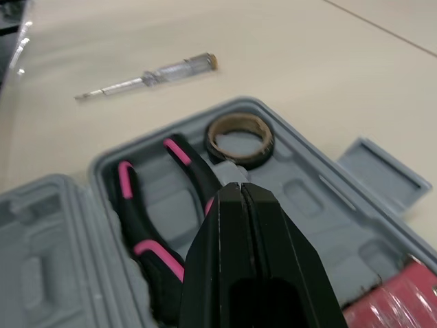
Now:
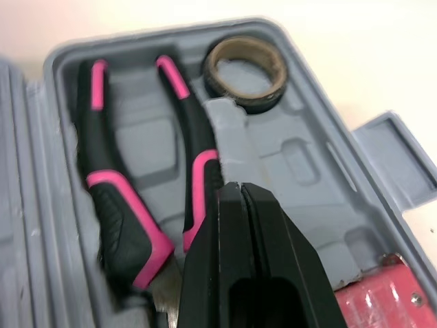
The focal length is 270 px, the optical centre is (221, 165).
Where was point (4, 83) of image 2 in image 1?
[62, 191]
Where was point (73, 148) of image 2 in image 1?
[117, 227]
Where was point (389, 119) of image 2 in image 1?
[362, 144]
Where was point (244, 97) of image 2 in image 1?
[242, 157]
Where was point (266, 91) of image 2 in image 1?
[259, 148]
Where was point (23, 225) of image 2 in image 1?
[88, 293]
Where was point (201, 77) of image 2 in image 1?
[205, 151]
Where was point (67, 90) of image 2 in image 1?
[107, 185]
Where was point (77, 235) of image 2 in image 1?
[130, 295]
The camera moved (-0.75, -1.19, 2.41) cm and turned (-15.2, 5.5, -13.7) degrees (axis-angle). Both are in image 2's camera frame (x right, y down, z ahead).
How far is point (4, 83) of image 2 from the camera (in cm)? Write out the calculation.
In image 1: (62, 191)
Lens distortion: too large to triangulate
Depth ~ 10.8 cm
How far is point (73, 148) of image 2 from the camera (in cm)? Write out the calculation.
In image 1: (117, 227)
Lens distortion: small
With the camera's turn undone = (117, 227) rotated by (15.2, -5.5, 13.7) degrees = (84, 126)
Shift in y = 126 - 148 = -22 px
Pixels from centre = 126 - 165 = -39 px
Depth = (focal length * move down - pixels from centre * move ahead) / shift = (270 * (-1.19) - (-39) * 2.41) / (-22) = (-321.3 - (-93.99)) / (-22) = -227.31 / (-22) = 10.3 cm
